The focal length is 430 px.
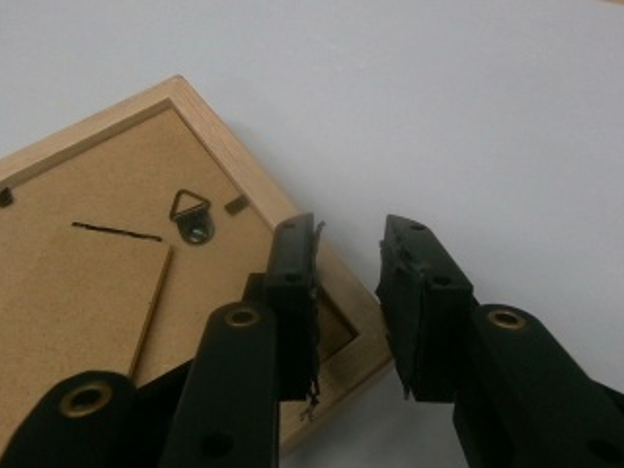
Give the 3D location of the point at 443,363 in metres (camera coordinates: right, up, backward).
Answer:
(0.023, -0.022, -0.073)

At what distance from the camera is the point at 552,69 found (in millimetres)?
187

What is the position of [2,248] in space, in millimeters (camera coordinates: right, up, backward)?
(-79, -4, -107)

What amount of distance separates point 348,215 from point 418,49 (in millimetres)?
97

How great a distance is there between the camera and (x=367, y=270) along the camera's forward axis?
142 millimetres

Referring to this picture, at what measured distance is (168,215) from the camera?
0.127m

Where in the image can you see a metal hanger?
[197,219]

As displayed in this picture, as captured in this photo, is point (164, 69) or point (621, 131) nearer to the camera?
point (621, 131)

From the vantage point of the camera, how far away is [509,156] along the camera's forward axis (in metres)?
0.164

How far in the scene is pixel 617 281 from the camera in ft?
0.450

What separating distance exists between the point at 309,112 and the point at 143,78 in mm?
80

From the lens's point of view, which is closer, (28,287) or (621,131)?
(28,287)

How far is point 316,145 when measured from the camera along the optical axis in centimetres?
17.0

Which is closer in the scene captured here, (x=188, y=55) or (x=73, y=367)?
(x=73, y=367)

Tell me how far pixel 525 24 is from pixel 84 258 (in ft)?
0.711

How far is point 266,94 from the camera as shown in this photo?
0.185 metres

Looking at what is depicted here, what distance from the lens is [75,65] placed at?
0.653 ft

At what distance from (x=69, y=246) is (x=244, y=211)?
43 mm
